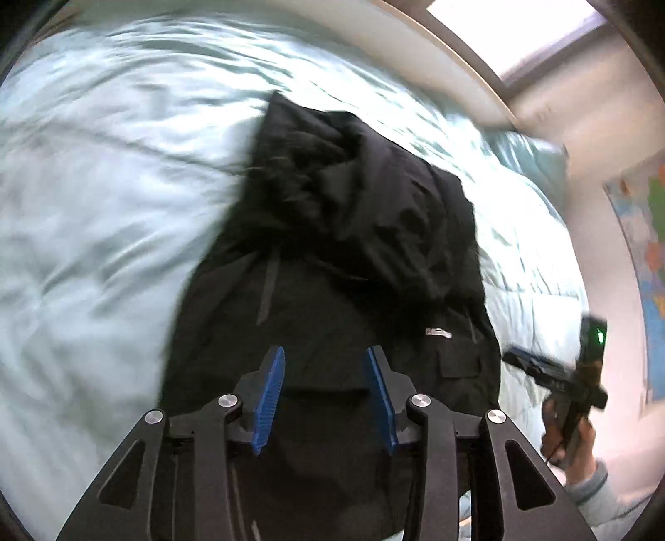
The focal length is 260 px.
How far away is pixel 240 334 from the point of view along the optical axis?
0.206 meters

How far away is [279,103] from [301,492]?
0.504 m

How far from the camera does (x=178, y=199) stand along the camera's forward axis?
0.232 metres

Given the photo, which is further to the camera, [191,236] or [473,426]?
[191,236]

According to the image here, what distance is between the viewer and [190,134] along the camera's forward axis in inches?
10.21

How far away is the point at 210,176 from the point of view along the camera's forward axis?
26.1cm

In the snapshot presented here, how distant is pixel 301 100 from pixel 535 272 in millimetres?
772

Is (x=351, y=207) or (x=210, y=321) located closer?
(x=210, y=321)

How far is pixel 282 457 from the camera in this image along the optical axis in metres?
0.183

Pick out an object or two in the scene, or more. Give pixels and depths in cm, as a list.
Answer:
- black jacket (353,259): 28.7 cm

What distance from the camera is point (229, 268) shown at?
0.223 metres

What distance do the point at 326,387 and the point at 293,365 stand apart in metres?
0.038

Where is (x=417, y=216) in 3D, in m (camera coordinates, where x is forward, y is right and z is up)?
(0.319, 0.119, 0.089)

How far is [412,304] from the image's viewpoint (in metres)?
0.319

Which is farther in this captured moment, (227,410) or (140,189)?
(140,189)

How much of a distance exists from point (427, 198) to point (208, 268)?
309 mm

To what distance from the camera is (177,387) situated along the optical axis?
6.77 inches

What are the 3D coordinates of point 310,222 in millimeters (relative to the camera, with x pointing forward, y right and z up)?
(275, -19, 67)
